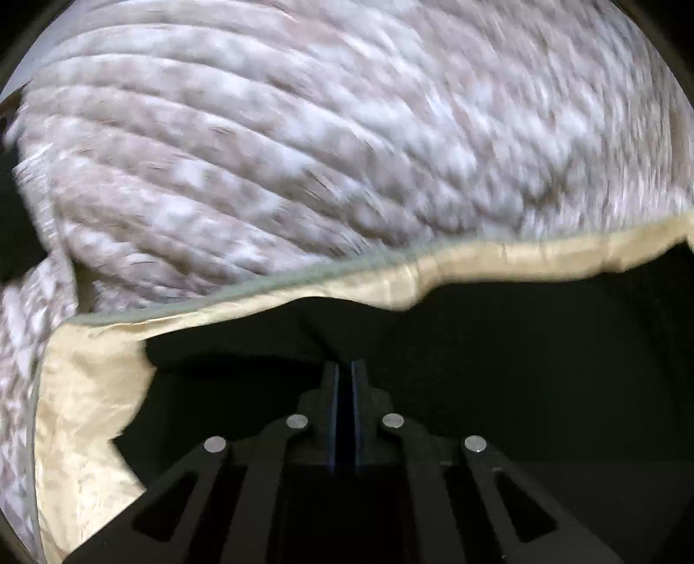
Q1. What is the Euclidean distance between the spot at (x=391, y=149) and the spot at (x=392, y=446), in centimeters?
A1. 18.0 cm

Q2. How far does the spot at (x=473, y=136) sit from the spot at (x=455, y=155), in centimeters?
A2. 2.3 cm

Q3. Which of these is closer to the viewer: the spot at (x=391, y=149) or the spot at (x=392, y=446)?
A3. the spot at (x=392, y=446)

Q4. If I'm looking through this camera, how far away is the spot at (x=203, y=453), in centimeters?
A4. 6.2 cm

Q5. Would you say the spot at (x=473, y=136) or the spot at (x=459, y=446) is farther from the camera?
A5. the spot at (x=473, y=136)

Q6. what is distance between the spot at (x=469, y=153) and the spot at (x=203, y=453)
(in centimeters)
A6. 23.3 cm

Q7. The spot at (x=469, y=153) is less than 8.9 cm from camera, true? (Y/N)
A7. N

